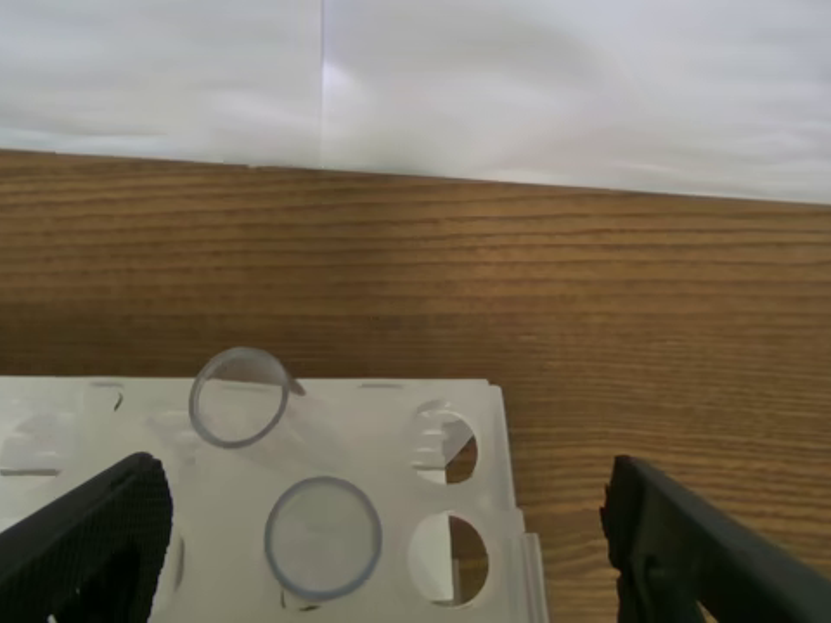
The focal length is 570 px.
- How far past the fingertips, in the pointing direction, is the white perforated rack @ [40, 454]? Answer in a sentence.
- The approach-axis offset between the TCP and the white perforated rack @ [40, 454] is 1.4 cm.
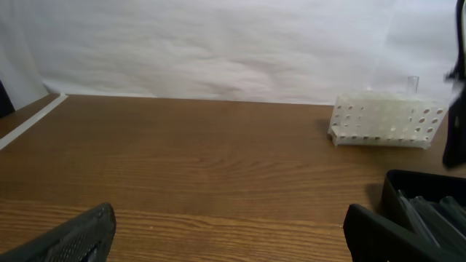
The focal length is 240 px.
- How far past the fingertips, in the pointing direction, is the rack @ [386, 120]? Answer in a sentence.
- The approach-axis offset between the TCP and the rack @ [386, 120] is 33.2 cm.
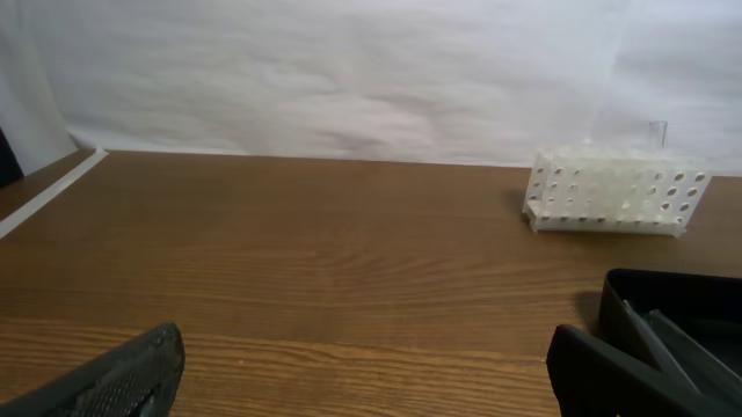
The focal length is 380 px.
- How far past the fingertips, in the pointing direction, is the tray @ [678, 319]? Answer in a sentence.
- The approach-axis offset between the TCP and the tray @ [678, 319] is 19.1 cm.
